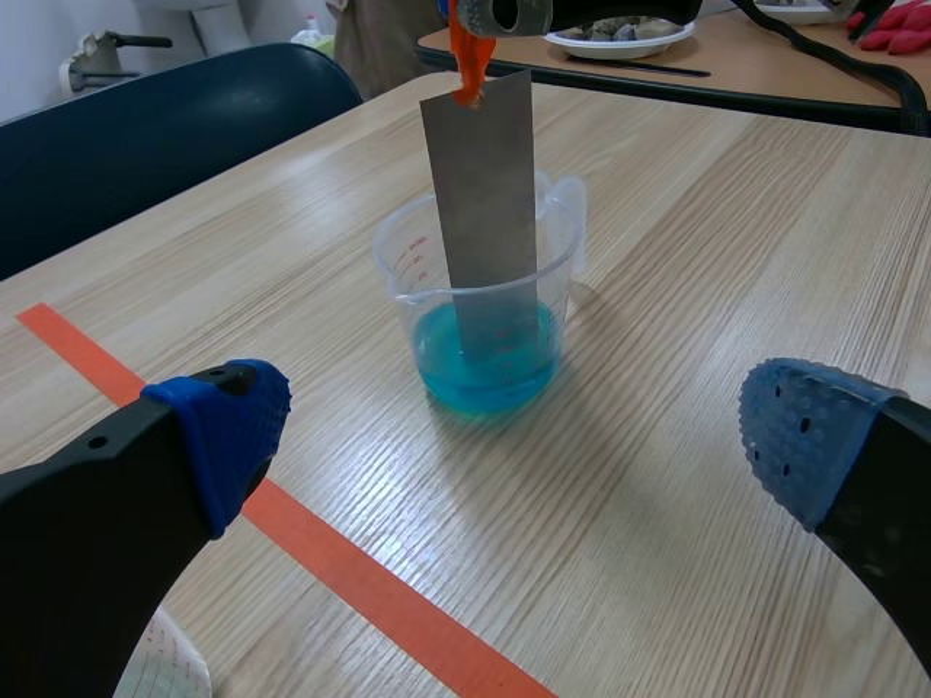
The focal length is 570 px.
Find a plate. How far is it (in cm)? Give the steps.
Location: (586, 50)
Endpoints: (563, 48), (682, 39)
Apparent size = sqrt((682 - 563)^2 + (48 - 39)^2) = 119 px
Real size ≈ 13.3 cm
Depth = focal length * real size / apparent size = 570 * 13.3 / 119 = 63.7 cm
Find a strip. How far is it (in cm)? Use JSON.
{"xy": [441, 643], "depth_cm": 21.2}
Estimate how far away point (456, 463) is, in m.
0.272
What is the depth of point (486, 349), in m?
0.262
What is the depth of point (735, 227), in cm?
39.3
